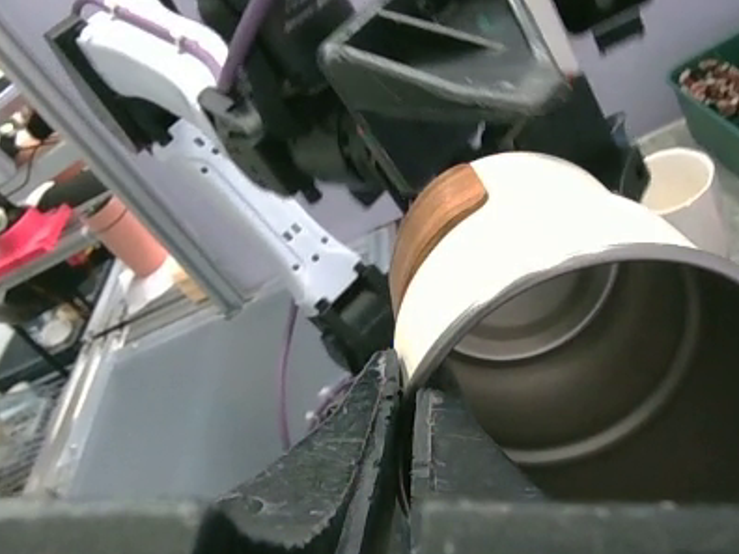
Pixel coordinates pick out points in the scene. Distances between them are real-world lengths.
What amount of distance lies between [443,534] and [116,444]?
98.2cm

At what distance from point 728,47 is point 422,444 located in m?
0.800

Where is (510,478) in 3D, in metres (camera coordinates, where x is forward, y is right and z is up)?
(0.082, 0.016, -0.023)

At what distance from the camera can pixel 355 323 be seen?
0.632 metres

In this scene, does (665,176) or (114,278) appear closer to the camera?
(665,176)

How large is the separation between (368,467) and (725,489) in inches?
3.61

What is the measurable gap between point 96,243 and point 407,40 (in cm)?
132.7

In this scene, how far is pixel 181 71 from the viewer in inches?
17.73

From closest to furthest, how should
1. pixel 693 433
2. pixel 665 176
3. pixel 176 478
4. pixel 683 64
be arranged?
pixel 693 433 < pixel 665 176 < pixel 683 64 < pixel 176 478

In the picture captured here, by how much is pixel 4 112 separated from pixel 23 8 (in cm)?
23.7

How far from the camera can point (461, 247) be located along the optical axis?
0.140 metres

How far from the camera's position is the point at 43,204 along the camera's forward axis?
58.58 inches

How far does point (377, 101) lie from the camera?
227mm

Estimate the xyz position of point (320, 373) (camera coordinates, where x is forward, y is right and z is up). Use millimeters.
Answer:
(835, -54, -109)

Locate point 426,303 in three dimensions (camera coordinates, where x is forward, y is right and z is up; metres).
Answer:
(0.135, 0.011, -0.005)

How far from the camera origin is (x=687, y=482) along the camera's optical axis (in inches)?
5.88

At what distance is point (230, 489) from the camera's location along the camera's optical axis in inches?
30.37

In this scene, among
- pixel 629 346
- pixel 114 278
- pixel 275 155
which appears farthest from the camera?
pixel 114 278

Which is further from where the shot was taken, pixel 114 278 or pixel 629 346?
pixel 114 278

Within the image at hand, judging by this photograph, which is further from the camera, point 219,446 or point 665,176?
point 219,446

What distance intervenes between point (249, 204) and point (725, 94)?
1.598 ft

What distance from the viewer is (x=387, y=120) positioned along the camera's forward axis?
0.248 m

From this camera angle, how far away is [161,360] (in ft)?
3.383
